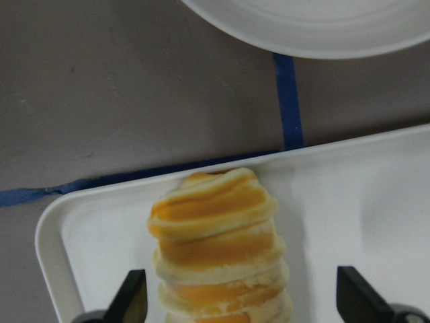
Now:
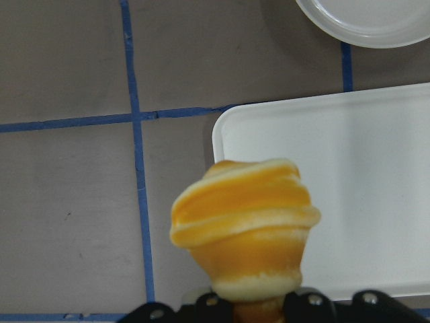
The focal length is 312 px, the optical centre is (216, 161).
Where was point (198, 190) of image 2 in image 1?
moved
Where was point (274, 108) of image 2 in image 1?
[155, 186]
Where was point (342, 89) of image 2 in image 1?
[283, 140]
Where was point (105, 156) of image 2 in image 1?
out of view
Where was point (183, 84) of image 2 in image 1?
out of view
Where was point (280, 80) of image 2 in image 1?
[161, 130]
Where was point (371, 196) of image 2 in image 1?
out of view
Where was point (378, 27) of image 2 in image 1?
[347, 4]
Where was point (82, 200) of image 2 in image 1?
out of view
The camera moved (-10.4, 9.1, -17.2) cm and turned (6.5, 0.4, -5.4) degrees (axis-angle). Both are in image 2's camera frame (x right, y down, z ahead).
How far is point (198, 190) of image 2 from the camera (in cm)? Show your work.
In image 1: it moved, so can't triangulate
Depth ≈ 11.9 cm
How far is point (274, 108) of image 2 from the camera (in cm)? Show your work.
In image 1: (155, 186)
Lens distortion: small
Without the rotation = (155, 186) rotated by (-6.5, -0.4, 5.4) degrees = (148, 216)
Disparity in x = 148 − 274 = -126 px
Pixels from centre = 148 − 216 = -68 px
Depth = (focal length × move right − pixels from centre × move ahead) / disparity = (312 × (-10.4) − (-68) × (-17.2)) / (-126) = (-3244.8 − 1169.6) / (-126) = -4414.4 / (-126) = 35.0 cm
